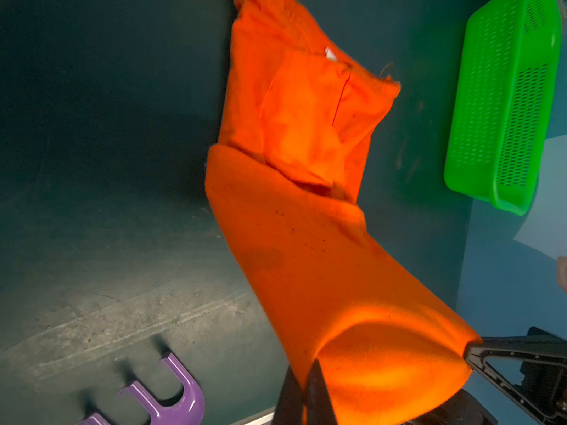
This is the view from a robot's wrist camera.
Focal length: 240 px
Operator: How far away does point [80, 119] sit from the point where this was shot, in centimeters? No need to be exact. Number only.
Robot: 18
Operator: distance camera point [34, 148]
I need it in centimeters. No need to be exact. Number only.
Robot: 17
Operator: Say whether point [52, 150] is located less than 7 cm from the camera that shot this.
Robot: No.
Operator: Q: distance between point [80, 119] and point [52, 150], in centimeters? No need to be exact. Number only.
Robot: 3
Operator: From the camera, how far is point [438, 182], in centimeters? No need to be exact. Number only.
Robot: 44
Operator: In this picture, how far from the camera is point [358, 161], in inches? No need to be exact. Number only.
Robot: 12
